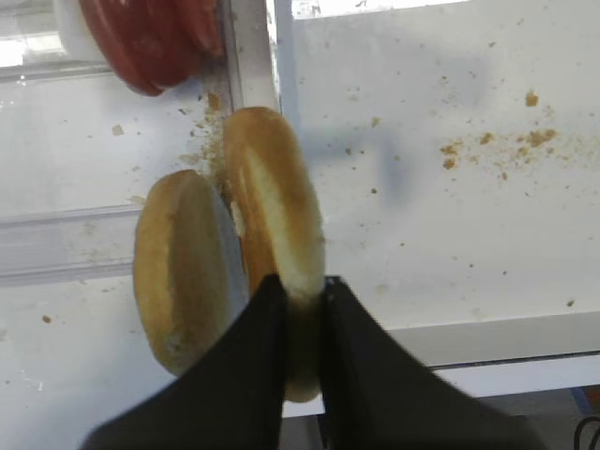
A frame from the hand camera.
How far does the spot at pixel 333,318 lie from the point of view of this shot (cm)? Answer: 9.3 cm
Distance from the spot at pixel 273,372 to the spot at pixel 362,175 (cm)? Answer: 16.2 cm
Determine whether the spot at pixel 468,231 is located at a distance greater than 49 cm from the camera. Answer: nope
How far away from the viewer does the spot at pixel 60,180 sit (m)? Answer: 0.231 m
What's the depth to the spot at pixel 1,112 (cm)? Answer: 22.2 cm
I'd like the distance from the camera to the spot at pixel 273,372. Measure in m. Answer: 0.080 m
